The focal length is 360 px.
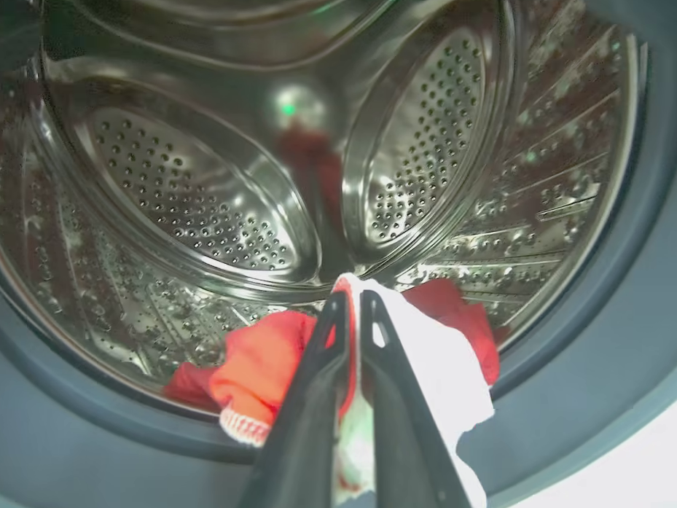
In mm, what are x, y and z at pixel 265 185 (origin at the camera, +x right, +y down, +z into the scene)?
(-93, -87, 463)

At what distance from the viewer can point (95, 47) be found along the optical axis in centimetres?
37.6

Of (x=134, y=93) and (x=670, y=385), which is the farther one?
(x=134, y=93)

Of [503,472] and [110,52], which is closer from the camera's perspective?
[503,472]

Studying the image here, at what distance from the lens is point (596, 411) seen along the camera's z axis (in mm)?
168

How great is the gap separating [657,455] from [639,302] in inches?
2.82

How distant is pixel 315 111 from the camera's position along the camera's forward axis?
42.4 cm

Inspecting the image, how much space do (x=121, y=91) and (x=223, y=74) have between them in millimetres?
117

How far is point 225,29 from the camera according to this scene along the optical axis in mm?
373

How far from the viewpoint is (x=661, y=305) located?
0.15 m

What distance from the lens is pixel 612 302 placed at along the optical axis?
168 mm

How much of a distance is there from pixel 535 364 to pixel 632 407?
0.05 m

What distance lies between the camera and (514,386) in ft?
0.68

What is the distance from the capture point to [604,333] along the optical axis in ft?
0.56

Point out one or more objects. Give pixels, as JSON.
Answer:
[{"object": "perforated steel drum", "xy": [193, 186]}, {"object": "clothes", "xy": [259, 361]}]

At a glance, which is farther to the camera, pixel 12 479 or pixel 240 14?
pixel 240 14

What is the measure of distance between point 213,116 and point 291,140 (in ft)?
0.31

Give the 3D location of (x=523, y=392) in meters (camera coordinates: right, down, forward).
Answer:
(0.111, 0.084, 0.202)
